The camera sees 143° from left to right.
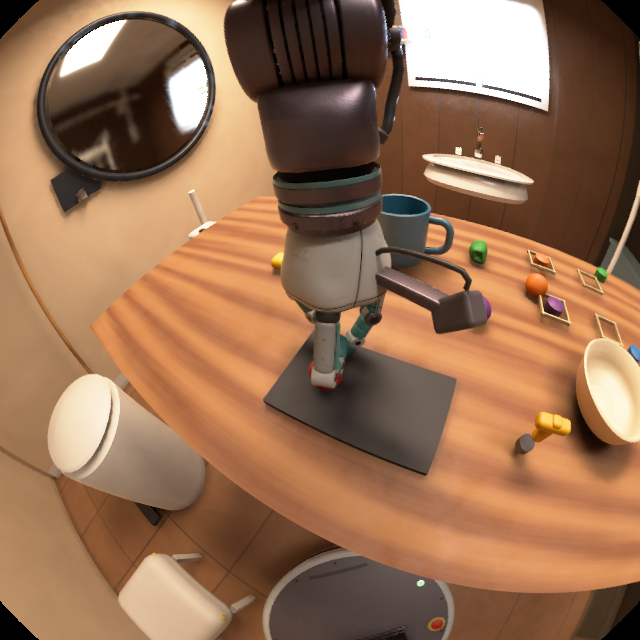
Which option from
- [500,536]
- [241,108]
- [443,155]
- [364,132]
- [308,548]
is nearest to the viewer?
[364,132]

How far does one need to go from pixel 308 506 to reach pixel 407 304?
23.2 centimetres

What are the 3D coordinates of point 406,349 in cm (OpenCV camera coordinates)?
(8.6, 2.9, 24.4)

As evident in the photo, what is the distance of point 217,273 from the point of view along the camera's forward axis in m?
0.387

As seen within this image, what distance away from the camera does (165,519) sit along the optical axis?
70.7cm

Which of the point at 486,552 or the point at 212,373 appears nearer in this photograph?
the point at 486,552

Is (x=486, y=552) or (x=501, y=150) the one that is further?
(x=501, y=150)

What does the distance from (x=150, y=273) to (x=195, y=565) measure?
1.056 metres

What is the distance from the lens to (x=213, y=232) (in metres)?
0.514

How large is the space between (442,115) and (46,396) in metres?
3.062

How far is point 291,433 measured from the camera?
199 millimetres

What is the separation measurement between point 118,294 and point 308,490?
4.691 ft

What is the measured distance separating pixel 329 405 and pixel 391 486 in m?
0.084

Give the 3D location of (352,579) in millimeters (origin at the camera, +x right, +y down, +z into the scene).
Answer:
(83, 664, 413)

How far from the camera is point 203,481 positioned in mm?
837

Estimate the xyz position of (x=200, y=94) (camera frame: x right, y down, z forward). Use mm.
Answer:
(-703, -1327, 977)

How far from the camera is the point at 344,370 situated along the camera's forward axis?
0.228m

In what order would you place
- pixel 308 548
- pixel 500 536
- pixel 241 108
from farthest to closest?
1. pixel 241 108
2. pixel 308 548
3. pixel 500 536

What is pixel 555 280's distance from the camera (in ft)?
0.932

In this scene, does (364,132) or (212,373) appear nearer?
(364,132)

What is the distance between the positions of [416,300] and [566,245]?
8.013 ft

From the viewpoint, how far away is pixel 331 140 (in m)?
0.085

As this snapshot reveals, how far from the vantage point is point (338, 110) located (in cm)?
7.7
